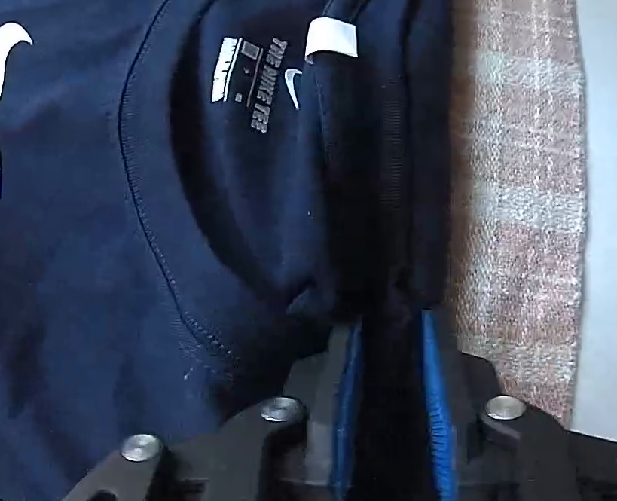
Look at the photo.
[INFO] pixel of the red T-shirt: Not in frame.
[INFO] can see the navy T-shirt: Y.
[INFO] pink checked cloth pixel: column 514, row 137
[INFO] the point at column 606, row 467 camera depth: 0.063 metres.
